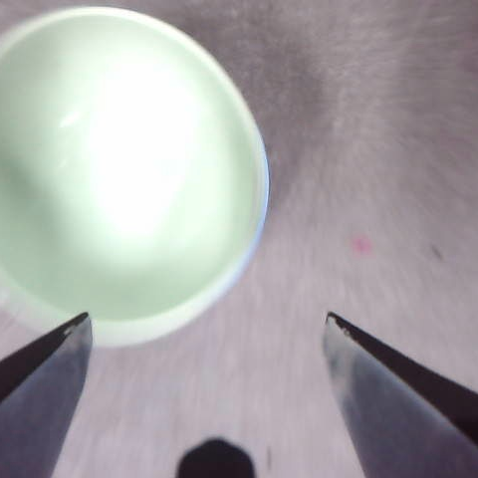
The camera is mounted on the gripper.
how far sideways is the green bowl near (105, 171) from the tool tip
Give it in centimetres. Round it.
Measured left/right from the fingertips, the green bowl near (105, 171) sits 6 centimetres left.
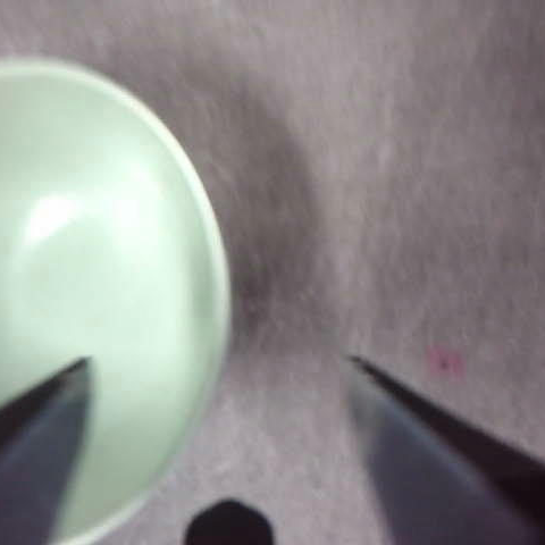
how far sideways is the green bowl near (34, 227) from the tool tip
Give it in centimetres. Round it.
Measured left/right from the fingertips, the green bowl near (34, 227) sits 7 centimetres left.
